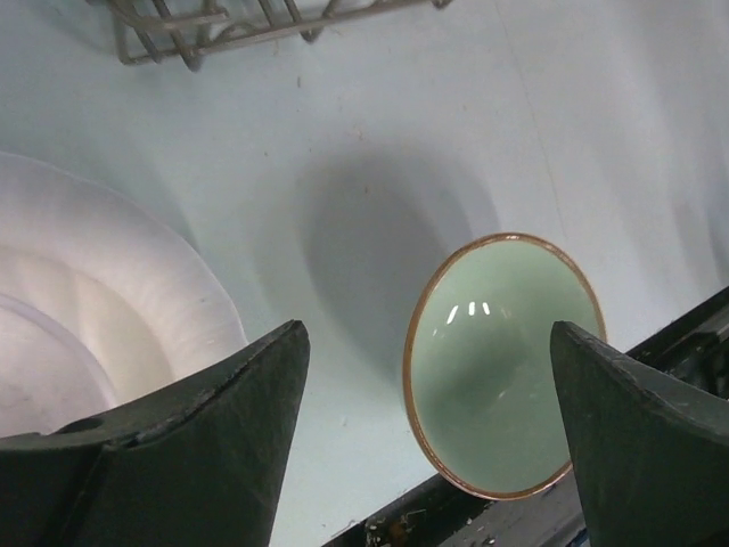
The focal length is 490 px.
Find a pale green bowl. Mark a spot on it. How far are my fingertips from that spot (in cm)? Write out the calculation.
Where the fingertips would meet: at (423, 333), depth ≈ 14.9 cm
Pale green bowl: at (507, 287), depth ≈ 25.8 cm
Forward = object depth − fingertip depth = 25.8 − 14.9 = 10.9 cm
Right of the fingertips ≈ 4.2 cm
Down from the fingertips ≈ -1.1 cm
Distance = √(forward² + right² + down²) = √(10.9² + 4.2² + (-1.1)²) = 11.7 cm
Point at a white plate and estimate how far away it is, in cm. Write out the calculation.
Position in the image: (54, 242)
Edges: (45, 313), (127, 200)
Span in the image = √((127 − 45)² + (313 − 200)²) = 140 px
Actual span ≈ 5.1 cm
Depth = focal length × actual span ÷ span in the image = 490 × 5.1 ÷ 140 = 17.9 cm
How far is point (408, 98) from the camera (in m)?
0.28
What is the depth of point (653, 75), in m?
0.40
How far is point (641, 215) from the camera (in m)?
0.38
